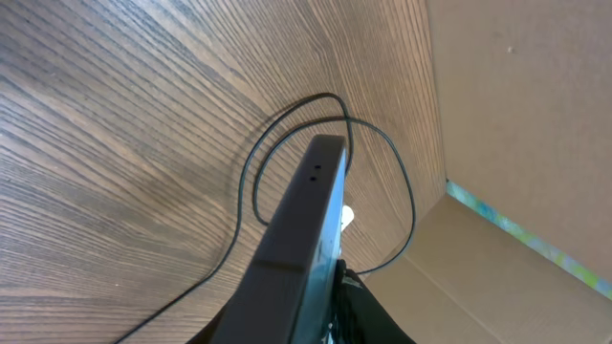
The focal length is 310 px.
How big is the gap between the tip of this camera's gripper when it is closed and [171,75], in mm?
237

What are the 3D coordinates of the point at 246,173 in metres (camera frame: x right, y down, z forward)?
(-0.074, 0.001, 0.378)

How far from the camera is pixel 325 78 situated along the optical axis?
0.38 metres

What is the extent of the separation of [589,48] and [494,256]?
0.57m

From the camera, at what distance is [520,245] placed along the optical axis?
0.73 meters

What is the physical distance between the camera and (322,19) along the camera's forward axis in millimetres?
328

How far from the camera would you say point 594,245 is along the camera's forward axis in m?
0.54

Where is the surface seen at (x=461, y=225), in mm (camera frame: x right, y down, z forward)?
(402, 137, 805)

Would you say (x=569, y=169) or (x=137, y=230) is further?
(x=569, y=169)

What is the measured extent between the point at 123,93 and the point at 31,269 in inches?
7.39

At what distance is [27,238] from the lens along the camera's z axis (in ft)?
0.87

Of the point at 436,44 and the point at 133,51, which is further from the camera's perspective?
the point at 436,44

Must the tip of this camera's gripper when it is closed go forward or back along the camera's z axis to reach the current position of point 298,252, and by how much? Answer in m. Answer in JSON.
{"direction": "back", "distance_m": 0.021}

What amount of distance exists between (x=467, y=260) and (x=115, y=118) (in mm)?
796

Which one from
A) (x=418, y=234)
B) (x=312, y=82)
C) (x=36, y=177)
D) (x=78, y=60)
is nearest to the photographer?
(x=78, y=60)

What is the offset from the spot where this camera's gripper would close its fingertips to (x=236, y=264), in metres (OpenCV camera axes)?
(-0.104, 0.103, 0.367)

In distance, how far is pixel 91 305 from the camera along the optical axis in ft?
1.13

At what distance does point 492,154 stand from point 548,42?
0.27 m

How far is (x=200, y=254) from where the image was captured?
1.330 ft

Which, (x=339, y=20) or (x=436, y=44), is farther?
(x=436, y=44)

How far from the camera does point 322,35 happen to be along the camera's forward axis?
33.9 centimetres

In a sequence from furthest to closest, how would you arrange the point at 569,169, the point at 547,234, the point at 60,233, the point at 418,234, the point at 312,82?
the point at 418,234 → the point at 547,234 → the point at 569,169 → the point at 312,82 → the point at 60,233

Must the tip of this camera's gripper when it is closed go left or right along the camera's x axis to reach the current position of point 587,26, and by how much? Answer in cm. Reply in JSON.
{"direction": "right", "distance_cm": 27.0}

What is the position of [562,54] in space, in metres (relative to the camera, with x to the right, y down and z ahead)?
(0.277, -0.128, 0.333)

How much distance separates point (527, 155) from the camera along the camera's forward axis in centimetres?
49.9

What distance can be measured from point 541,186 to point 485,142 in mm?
117

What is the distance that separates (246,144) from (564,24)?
352 mm
